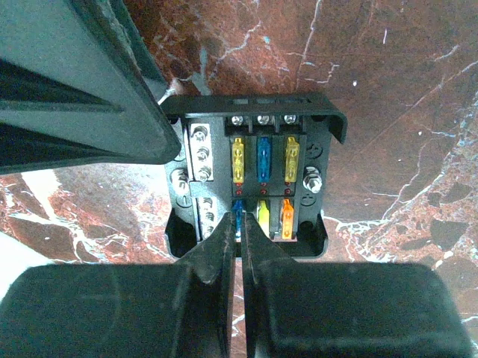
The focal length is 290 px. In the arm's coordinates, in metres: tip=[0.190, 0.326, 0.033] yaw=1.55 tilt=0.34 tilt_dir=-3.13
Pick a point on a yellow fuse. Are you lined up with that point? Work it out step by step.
Yellow fuse: at (293, 147)
Where the gripper would land: (230, 208)
Offset right in the picture ≈ 0.029 m
Offset up in the picture ≈ 0.038 m
Picture right, in the arm's axes = (cos(yaw), sin(yaw)) = (cos(1.55), sin(1.55)) = (0.021, 1.000)
Picture up, in the arm's axes = (-sin(yaw), cos(yaw)) = (-1.000, 0.021)
Move = offset right · picture right + offset up · picture up = 0.029 · (0.021, 1.000) + 0.038 · (-1.000, 0.021) = (-0.037, 0.030) m
Goal = tip + move = (0.190, 0.326) + (-0.037, 0.030) = (0.153, 0.356) m
Distance to move = √((-0.037)² + 0.030²) = 0.048 m
Lined up (within 0.02 m)? 0.048 ≥ 0.02, so no
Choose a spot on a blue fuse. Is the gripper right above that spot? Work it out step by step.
Blue fuse: at (264, 152)
Where the gripper would land: (230, 208)
Offset right in the picture ≈ 0.017 m
Offset up in the picture ≈ 0.034 m
Picture right, in the arm's axes = (cos(yaw), sin(yaw)) = (cos(1.55), sin(1.55)) = (0.021, 1.000)
Picture up, in the arm's axes = (-sin(yaw), cos(yaw)) = (-1.000, 0.021)
Move = offset right · picture right + offset up · picture up = 0.017 · (0.021, 1.000) + 0.034 · (-1.000, 0.021) = (-0.034, 0.018) m
Goal = tip + move = (0.190, 0.326) + (-0.034, 0.018) = (0.156, 0.344) m
Distance to move = √((-0.034)² + 0.018²) = 0.038 m
Lined up (within 0.02 m)? 0.038 ≥ 0.02, so no
